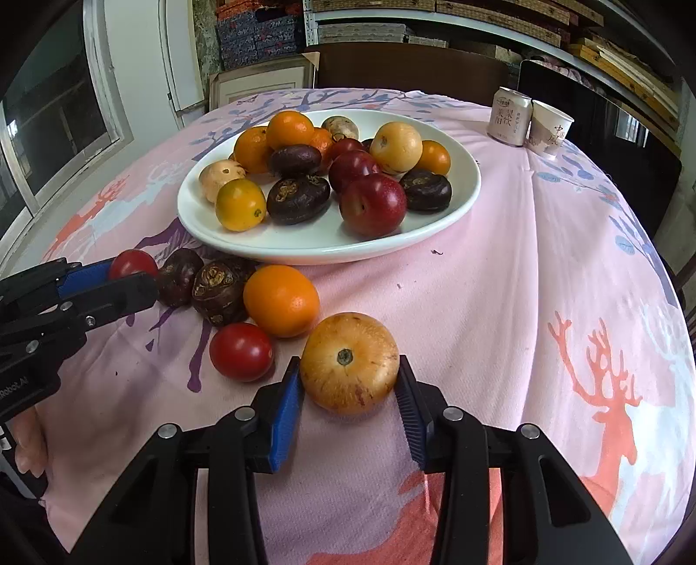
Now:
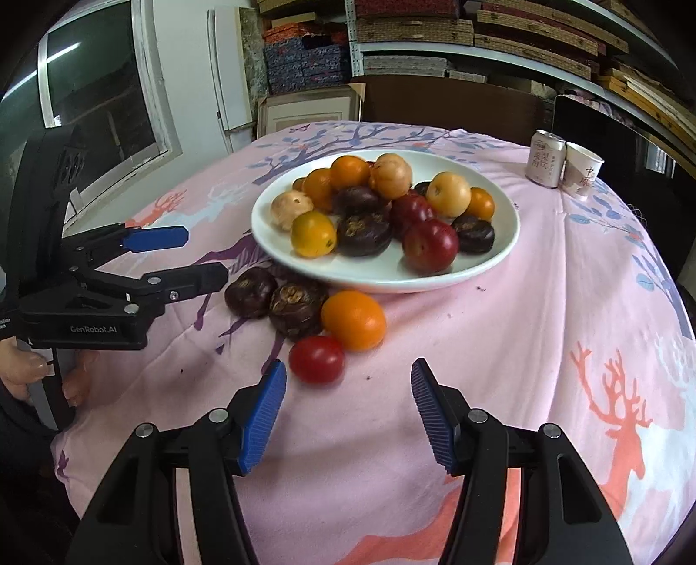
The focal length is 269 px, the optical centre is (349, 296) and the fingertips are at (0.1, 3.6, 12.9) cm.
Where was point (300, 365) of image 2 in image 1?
[221, 360]
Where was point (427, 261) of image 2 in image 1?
[369, 223]
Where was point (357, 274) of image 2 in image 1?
[288, 244]
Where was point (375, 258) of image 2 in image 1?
[311, 225]
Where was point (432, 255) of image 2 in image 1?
[374, 215]
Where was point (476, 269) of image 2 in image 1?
[429, 228]
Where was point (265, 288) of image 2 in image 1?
[189, 272]
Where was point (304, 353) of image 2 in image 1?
[225, 345]
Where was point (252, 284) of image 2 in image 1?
[176, 269]
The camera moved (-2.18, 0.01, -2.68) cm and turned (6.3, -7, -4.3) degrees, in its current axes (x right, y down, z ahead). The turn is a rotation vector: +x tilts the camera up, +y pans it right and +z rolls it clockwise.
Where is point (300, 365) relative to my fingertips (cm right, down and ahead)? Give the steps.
Same point in image 1: (221, 360)
Lens distortion: too large to triangulate
Depth ≈ 14.1 cm
Right of the camera ≈ -2.7 cm
Down from the camera ≈ 3.8 cm
Offset = (right, down, depth) - fingertips = (-2.7, 3.8, 14.1) - (0.1, 3.6, 12.9) = (-2.8, 0.2, 1.2) cm
Between the fingers? maybe
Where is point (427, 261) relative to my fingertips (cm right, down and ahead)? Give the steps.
Same point in image 1: (369, 223)
Lens distortion: too large to triangulate
Depth ≈ 18.1 cm
Right of the camera ≈ 5.4 cm
Down from the camera ≈ -2.4 cm
Offset = (right, down, depth) - fingertips = (5.4, -2.4, 18.1) - (0.1, 3.6, 12.9) = (5.3, -6.0, 5.2) cm
Between the fingers? no
